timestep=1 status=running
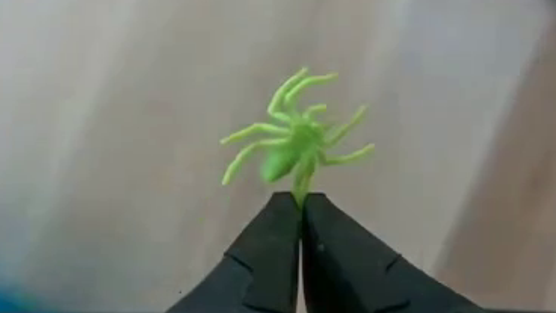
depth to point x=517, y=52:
6.5 inches
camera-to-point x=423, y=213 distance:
6.7 inches
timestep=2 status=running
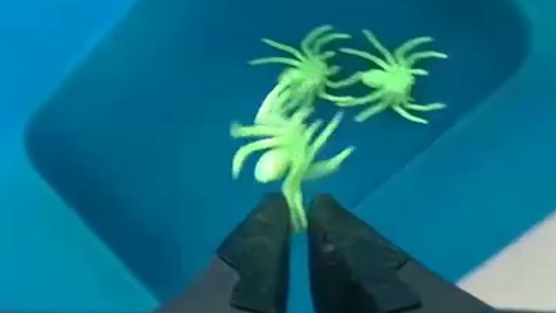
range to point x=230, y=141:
6.9 inches
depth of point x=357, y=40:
6.3 inches
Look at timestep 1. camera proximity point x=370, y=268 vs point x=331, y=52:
Point x=370, y=268
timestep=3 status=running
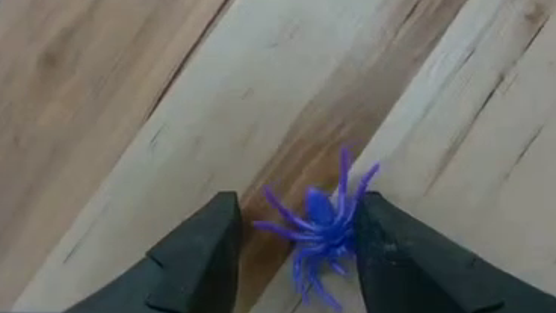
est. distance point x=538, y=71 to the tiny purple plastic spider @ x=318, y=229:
2.4 inches
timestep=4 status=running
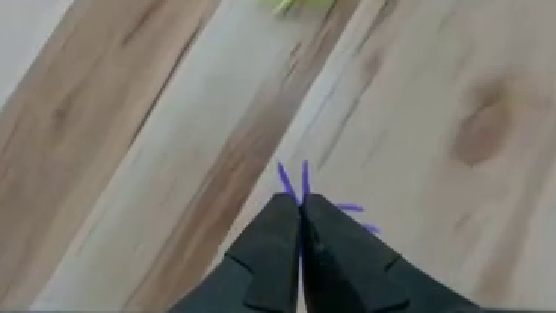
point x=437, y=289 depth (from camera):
2.7 inches
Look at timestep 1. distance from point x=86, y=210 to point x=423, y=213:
4.7 inches
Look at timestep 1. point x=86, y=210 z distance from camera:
7.0 inches
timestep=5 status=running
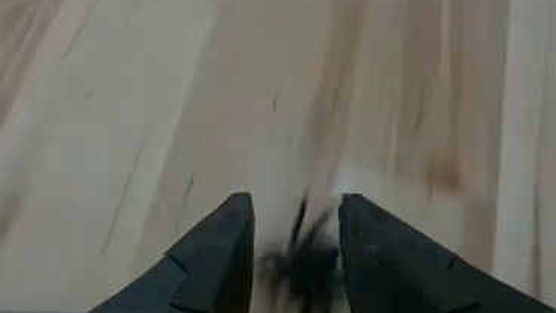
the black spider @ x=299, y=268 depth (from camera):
4.8 inches
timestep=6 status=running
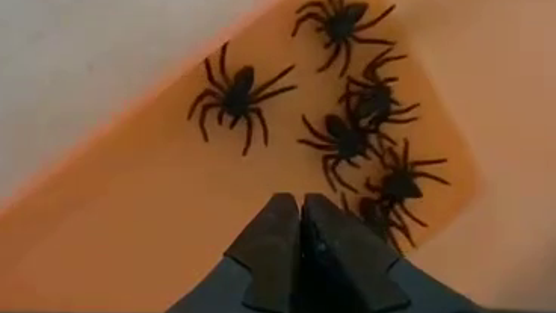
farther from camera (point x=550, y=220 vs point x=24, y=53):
Point x=550, y=220
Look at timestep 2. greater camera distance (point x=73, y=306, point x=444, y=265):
Point x=73, y=306
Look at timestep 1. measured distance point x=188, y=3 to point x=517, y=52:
4.5 inches
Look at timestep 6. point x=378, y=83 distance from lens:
6.6 inches
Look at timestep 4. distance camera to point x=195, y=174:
6.7 inches
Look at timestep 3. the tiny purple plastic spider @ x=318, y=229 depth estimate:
4.4 inches
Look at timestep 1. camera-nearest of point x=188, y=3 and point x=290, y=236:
Point x=290, y=236
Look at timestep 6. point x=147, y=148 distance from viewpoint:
5.9 inches
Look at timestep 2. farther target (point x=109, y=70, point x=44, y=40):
Point x=109, y=70
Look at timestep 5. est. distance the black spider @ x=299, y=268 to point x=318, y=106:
1.7 inches
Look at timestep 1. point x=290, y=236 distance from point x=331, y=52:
4.0 inches
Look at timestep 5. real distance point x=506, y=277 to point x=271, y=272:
2.4 inches
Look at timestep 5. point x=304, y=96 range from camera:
5.4 inches
